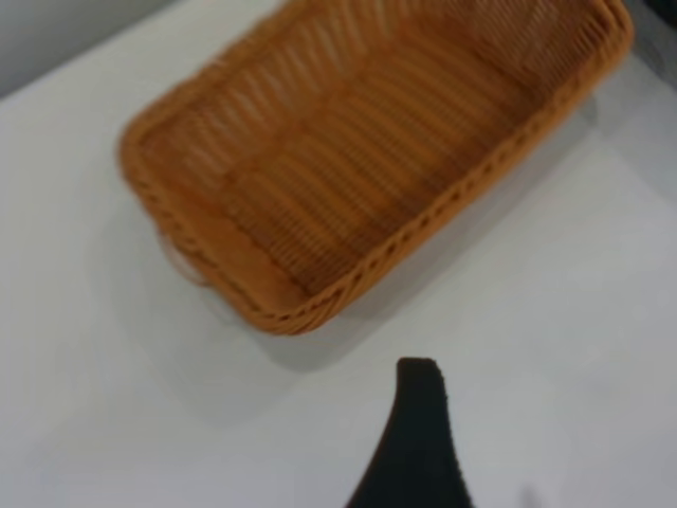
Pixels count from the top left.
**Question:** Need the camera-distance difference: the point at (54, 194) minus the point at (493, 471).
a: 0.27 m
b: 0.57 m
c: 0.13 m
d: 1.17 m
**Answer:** c

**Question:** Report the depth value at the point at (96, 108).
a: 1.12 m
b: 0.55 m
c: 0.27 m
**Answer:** b

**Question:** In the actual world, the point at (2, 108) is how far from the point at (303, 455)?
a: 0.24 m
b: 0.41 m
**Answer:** b

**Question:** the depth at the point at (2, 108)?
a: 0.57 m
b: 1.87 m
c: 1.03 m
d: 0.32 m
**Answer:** a

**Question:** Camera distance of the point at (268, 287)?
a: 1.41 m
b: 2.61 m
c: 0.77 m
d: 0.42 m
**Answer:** d

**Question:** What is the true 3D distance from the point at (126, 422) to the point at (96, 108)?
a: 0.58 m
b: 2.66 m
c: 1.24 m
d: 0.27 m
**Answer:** d

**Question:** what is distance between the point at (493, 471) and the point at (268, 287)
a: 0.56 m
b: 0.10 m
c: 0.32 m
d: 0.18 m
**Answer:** d

